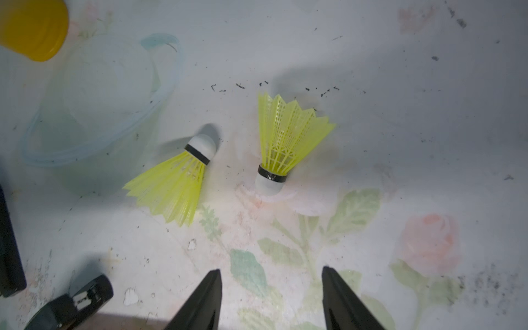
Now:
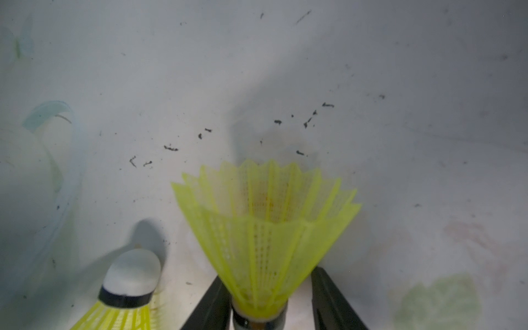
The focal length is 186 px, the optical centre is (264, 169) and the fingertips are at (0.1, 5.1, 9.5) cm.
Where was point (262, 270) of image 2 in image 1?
[289, 134]
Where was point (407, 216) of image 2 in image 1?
[359, 155]
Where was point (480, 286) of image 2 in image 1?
[382, 196]
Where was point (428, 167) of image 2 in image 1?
[375, 133]
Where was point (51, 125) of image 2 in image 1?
[162, 49]
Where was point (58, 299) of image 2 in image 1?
[134, 159]
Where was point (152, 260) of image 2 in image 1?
[214, 144]
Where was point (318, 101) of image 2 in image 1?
[331, 84]
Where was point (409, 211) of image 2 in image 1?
[360, 152]
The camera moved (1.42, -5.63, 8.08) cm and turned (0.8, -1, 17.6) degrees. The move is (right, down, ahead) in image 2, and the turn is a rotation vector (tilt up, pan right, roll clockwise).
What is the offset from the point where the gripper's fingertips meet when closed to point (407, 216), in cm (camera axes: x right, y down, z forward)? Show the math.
Same point in image 1: (359, 155)
Lens distortion: small
Without the rotation = (359, 155) rotated by (-0.8, 1, -17.6) degrees = (355, 129)
Disparity in y = 129 - 216 = -87 px
Pixels from centre = 129 - 169 = -40 px
Depth = (focal length · move down - pixels from centre · move ahead) / disparity = (186 · (-5.63) - (-40) · 8.08) / (-87) = (-1047.18 - (-323.2)) / (-87) = -723.98 / (-87) = 8.3 cm
Right of the camera = (x - centre x) · depth / focal length = (407 - 264) · 8.3 / 186 = 6.4 cm
Down from the camera = (y - centre y) · depth / focal length = (216 - 169) · 8.3 / 186 = 2.1 cm
From the fingertips = (right, down, depth) - fingertips = (6.4, 2.1, 8.3) - (0.1, 5.1, 9.5) = (6.3, -3.0, -1.2) cm
Between the fingers? no
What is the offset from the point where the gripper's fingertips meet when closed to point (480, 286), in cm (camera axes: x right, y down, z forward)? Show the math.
Same point in image 1: (382, 196)
Lens distortion: small
Without the rotation = (382, 196) rotated by (-0.8, 1, -17.6) degrees = (390, 161)
Disparity in y = 161 - 286 = -125 px
Pixels from centre = 161 - 169 = -8 px
Depth = (focal length · move down - pixels from centre · move ahead) / disparity = (186 · (-5.63) - (-8) · 8.08) / (-125) = (-1047.18 - (-64.64)) / (-125) = -982.54 / (-125) = 7.9 cm
Right of the camera ≈ 9.2 cm
Down from the camera ≈ 4.6 cm
From the fingertips = (right, down, depth) - fingertips = (9.2, 4.6, 7.9) - (0.1, 5.1, 9.5) = (9.1, -0.5, -1.6) cm
Between the fingers? no
